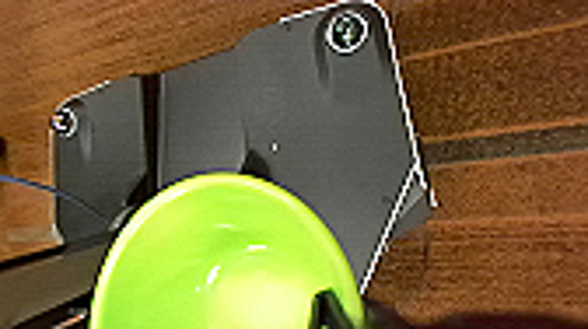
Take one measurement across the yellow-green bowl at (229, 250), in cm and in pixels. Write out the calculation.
True span ≈ 10.7 cm
Opposite edges: (110, 250), (341, 250)
Apparent span = 341 - 110 = 231 px
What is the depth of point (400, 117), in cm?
40.4
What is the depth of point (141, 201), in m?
0.53
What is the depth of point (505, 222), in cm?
60.6
